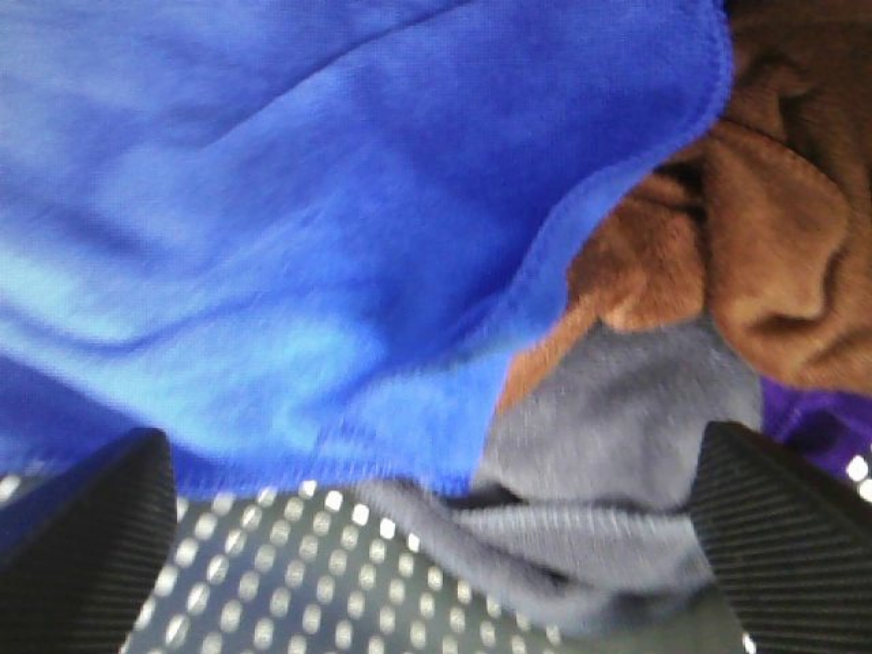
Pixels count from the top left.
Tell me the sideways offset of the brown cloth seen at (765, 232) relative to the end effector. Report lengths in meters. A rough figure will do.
Probably 0.08m to the right.
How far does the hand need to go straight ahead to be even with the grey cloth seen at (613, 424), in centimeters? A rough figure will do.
6cm from the fingertips.
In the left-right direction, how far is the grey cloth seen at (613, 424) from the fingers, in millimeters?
Approximately 51mm to the right.
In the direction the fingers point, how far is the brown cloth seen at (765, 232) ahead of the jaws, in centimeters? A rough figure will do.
6cm from the fingertips.
